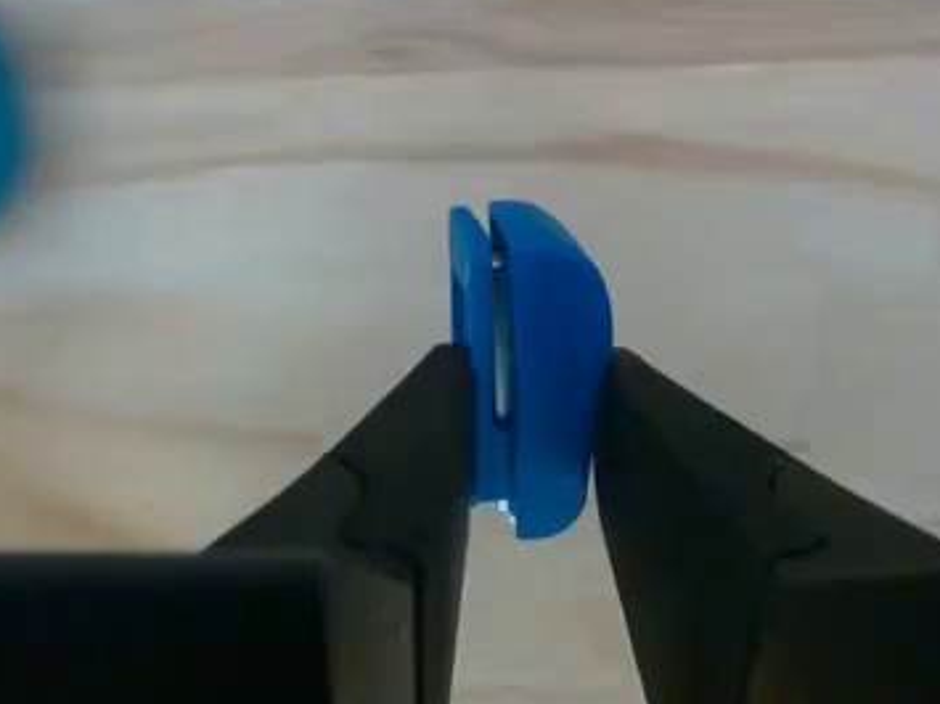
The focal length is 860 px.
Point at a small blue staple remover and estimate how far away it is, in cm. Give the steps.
Position in the image: (525, 369)
Edges: (528, 206), (542, 539)
Apparent size = sqrt((542 - 528)^2 + (539 - 206)^2) = 333 px
Actual size ≈ 3.7 cm
Depth = focal length * actual size / apparent size = 860 * 3.7 / 333 = 9.6 cm
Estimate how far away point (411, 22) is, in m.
0.174
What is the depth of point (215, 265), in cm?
18.7
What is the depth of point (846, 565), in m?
0.056
